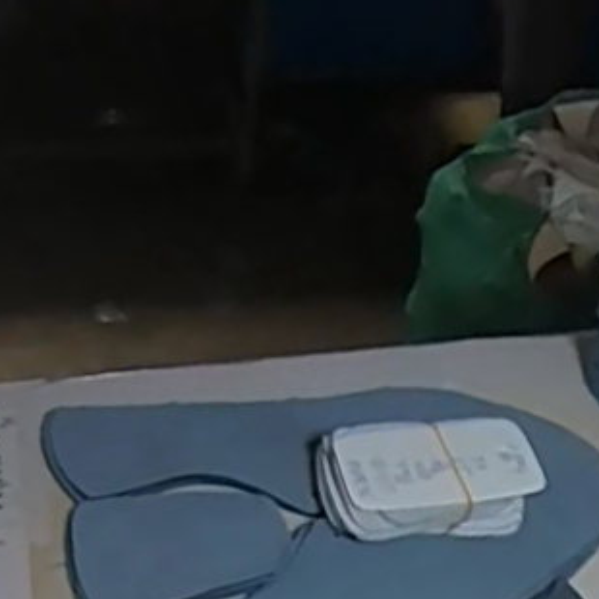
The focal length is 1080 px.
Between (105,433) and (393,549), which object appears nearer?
(393,549)

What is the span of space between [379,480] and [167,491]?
0.113 metres

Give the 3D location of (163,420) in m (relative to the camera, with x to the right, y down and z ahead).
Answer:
(-0.077, 0.068, 0.603)

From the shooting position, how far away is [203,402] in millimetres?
616

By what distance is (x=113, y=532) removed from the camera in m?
0.534

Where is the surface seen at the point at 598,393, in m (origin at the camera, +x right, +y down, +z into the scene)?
(0.181, 0.058, 0.659)

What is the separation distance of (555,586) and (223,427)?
0.644 feet

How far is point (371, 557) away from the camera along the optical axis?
0.517m

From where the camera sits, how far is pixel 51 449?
22.78 inches

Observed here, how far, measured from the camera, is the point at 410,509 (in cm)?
52.5

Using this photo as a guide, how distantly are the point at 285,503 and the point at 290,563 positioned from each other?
4.8cm

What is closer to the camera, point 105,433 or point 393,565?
point 393,565

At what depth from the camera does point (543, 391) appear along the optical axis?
0.658 m

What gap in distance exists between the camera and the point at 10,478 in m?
0.565

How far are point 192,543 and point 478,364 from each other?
23.3 cm

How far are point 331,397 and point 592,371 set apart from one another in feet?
0.537

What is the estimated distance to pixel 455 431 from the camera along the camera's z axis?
56.3 centimetres

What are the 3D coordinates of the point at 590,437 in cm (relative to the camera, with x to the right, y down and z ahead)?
(16.9, 8.1, 63.1)

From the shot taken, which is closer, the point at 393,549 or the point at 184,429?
the point at 393,549

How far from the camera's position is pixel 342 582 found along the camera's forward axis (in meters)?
0.507

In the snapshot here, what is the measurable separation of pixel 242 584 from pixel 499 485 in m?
0.138
